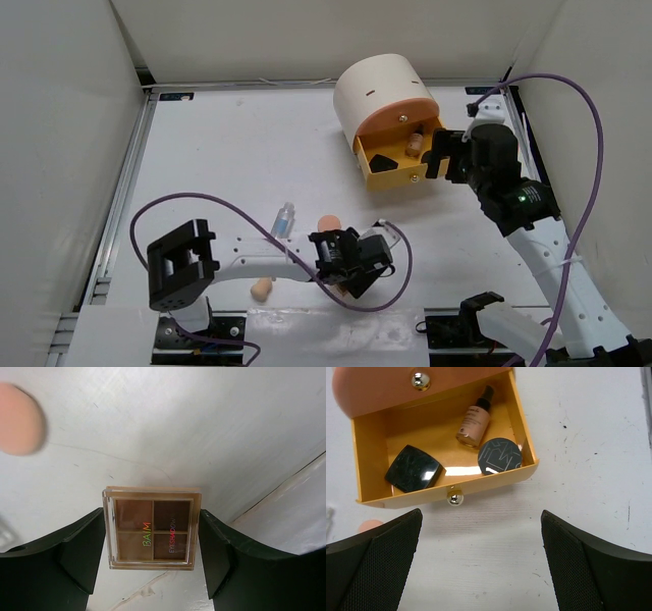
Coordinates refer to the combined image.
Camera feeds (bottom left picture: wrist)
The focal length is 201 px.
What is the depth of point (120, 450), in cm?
17.7
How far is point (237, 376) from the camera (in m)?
0.146
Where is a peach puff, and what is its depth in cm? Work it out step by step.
Location: (17, 418)
Edge pixels: (23, 391), (23, 455)
Size in the image = 455 - 391 = 64 px
Actual size ≈ 5.6 cm
Depth = focal length × actual size / size in the image = 201 × 5.6 / 64 = 17.6 cm
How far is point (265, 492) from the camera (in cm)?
17.6
